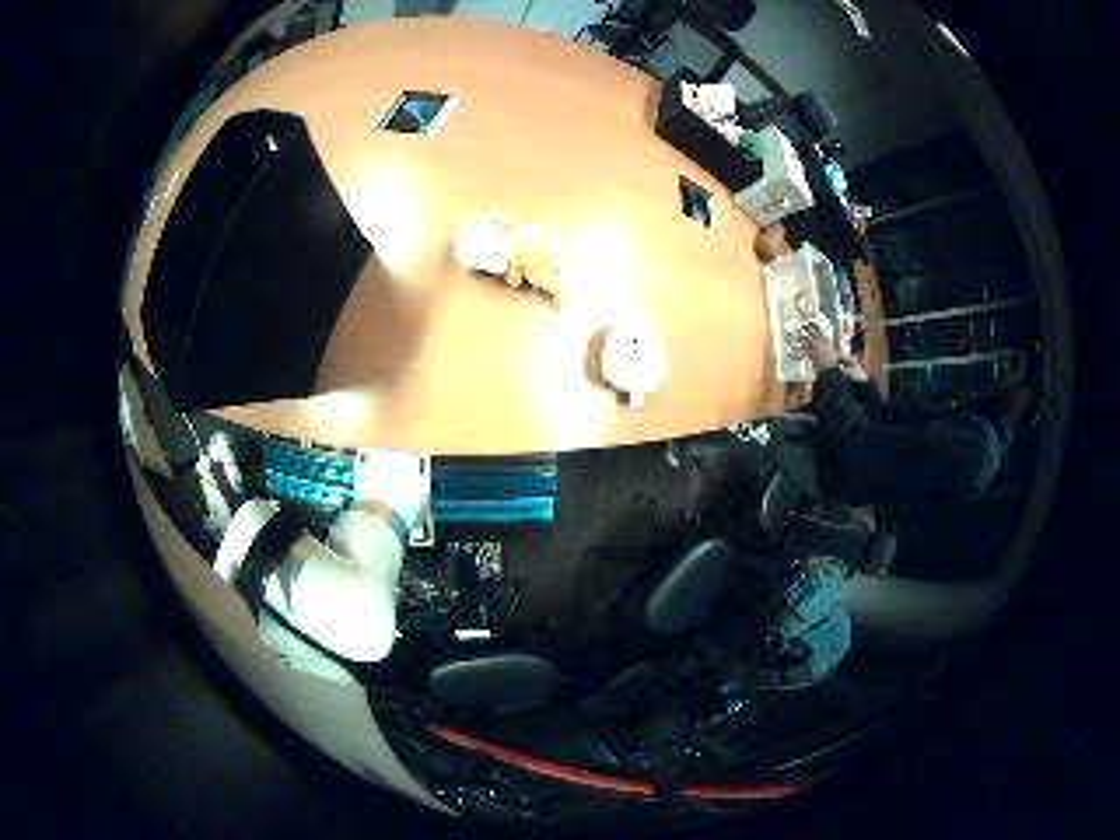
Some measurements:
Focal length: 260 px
Q: Along the viewing direction, how far away is the white toy at (635, 362), in centimeters?
A: ~42.4 centimeters.
Q: Grasp planning: width of the white toy at (635, 362), in centimeters?
A: ~12.5 centimeters.
